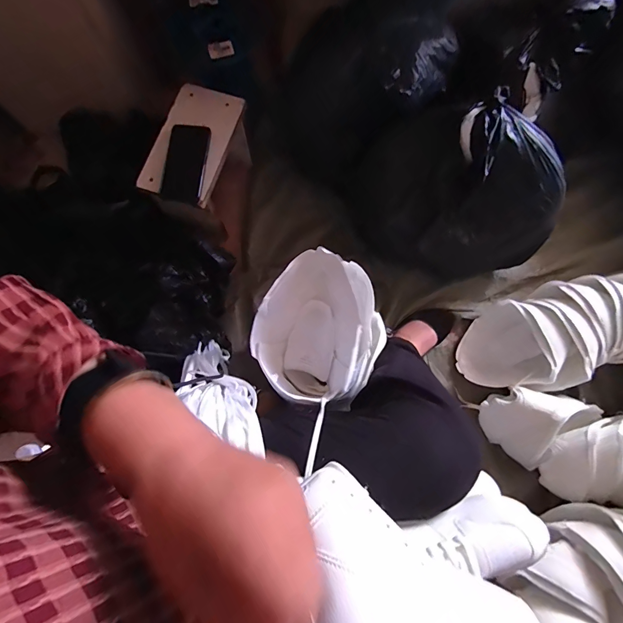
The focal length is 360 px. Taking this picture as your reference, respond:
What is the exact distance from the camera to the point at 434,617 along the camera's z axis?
0.218 metres

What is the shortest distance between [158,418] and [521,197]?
0.778 m

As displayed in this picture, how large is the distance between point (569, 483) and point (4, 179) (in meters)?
1.651

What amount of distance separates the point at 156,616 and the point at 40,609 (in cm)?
6.3

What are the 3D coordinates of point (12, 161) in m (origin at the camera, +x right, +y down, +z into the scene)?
(-0.839, -0.420, 1.020)

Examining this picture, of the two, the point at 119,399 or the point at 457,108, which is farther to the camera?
the point at 457,108

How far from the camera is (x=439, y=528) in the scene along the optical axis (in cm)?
38.0

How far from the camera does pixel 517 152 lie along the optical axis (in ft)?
2.342

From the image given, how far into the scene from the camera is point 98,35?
3.508 ft

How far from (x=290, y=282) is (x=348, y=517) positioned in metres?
0.364

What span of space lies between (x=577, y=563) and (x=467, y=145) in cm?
78.2

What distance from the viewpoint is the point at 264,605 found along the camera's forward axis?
159 mm

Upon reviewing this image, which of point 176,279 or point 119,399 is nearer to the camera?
point 119,399

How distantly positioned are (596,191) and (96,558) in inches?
47.23

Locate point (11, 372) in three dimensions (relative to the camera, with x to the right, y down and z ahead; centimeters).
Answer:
(-19.0, 3.9, 23.0)

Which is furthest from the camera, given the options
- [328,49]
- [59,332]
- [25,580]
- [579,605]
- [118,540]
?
[328,49]

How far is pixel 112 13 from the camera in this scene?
3.232ft

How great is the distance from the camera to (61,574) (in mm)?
186

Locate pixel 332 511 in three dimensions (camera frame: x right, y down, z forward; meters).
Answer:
(0.015, 0.137, 0.247)

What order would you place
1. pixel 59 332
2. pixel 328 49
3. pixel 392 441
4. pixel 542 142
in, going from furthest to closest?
pixel 328 49
pixel 542 142
pixel 392 441
pixel 59 332

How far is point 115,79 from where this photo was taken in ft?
4.177

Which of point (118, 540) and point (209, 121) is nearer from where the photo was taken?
point (118, 540)

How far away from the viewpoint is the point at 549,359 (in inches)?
30.10
